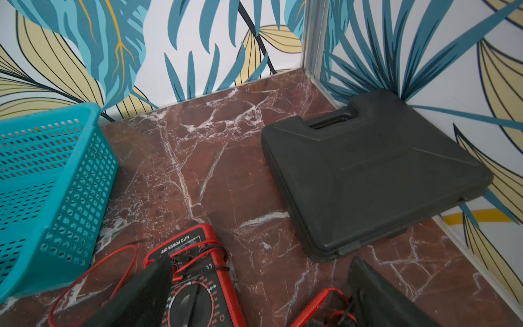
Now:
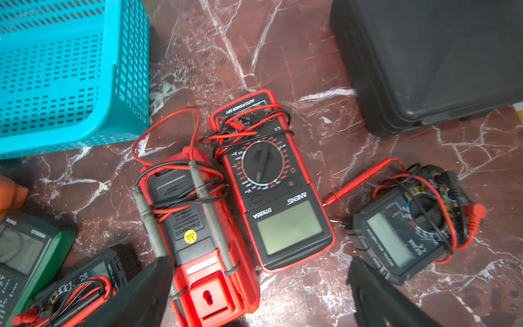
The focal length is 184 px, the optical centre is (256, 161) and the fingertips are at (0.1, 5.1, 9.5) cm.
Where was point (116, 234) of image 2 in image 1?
out of view
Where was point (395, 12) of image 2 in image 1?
[299, 157]
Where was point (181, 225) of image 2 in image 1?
out of view
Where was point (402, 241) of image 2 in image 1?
out of view
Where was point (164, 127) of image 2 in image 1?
[105, 266]
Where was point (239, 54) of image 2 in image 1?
[190, 187]
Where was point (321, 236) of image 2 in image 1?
out of view
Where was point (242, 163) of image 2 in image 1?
[168, 314]
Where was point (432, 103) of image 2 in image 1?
[340, 235]
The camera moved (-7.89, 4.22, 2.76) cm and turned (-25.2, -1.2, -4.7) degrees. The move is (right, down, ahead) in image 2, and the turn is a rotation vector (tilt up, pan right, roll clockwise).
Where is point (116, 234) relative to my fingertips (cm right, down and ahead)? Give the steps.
In image 1: out of view, so can't triangulate
Depth: about 24.3 cm
Right of the camera: about -18.5 cm
Down from the camera: about 9.0 cm
From the fingertips = (right, down, depth) - fingertips = (-18.5, 9.0, 24.3) - (0.1, 5.1, 9.5) = (-18.6, 3.9, 14.8) cm
Would closing now pinch that exact spot? no
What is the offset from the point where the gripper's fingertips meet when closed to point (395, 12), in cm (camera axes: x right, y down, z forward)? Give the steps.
In image 1: (299, 157)
Lens distortion: small
Corrected for the turn = (299, 157) rotated by (25.2, 1.2, 4.7) degrees = (312, 74)
Parallax in x = 312 - 395 = -83 px
Pixels from centre = 312 - 256 = 56 px
Depth = (focal length * move right - pixels from centre * move ahead) / parallax = (184 * (-7.89) - 56 * 2.76) / (-83) = (-1451.76 - 154.56) / (-83) = -1606.32 / (-83) = 19.4 cm
Right of the camera: about 14.7 cm
Down from the camera: about -14.7 cm
From the fingertips = (right, down, depth) - fingertips = (14.7, -14.7, 19.4) - (0.1, 5.1, 9.5) = (14.6, -19.8, 9.9) cm
Would closing now pinch that exact spot? no
